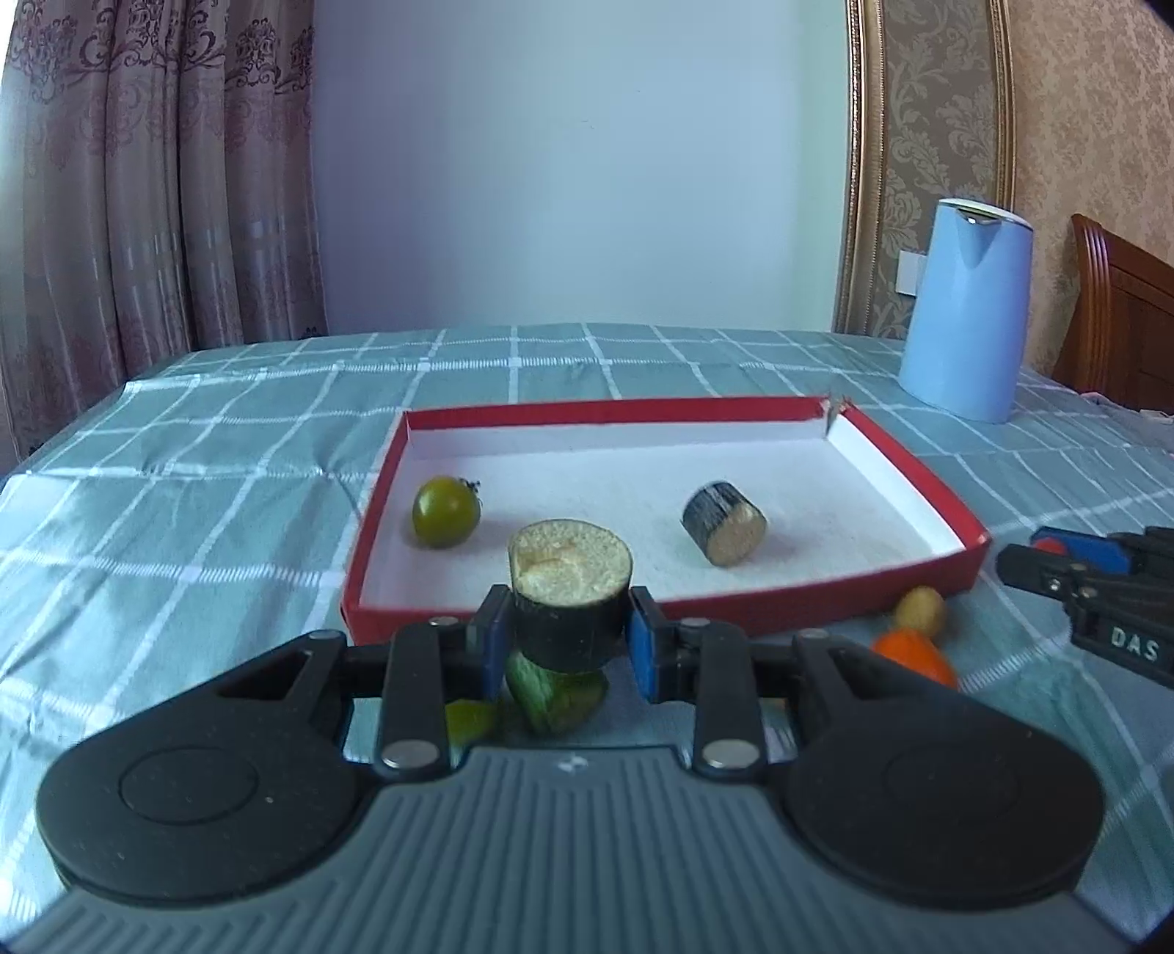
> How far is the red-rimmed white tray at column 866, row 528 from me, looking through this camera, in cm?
29.8cm.
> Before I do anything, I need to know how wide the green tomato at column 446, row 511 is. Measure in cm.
3.4cm.
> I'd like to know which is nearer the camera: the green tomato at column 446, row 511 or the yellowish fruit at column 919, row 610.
The yellowish fruit.
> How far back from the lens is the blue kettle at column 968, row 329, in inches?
17.9in.
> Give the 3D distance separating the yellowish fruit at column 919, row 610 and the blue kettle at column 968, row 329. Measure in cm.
41.7cm.
